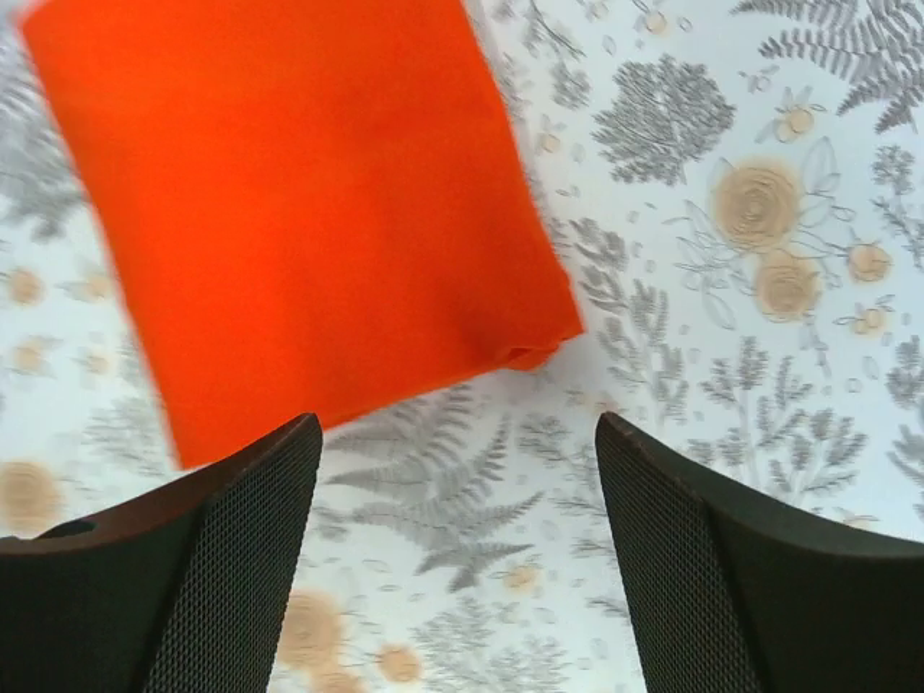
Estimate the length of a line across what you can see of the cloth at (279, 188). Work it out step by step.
Real size ≈ 20.6 cm
Opposite edges: (111, 250), (503, 107)
Size in pixels = √((503 - 111)² + (250 - 107)²) = 417 px
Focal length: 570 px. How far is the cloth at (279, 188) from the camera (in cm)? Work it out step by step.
Depth = focal length × real size / size in pixels = 570 × 20.6 / 417 = 28.2 cm
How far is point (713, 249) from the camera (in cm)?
26.6
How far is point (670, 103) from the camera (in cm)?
26.3
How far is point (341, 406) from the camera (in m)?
0.274
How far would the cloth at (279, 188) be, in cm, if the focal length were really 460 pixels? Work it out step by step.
Depth = focal length × real size / size in pixels = 460 × 20.6 / 417 = 22.7 cm
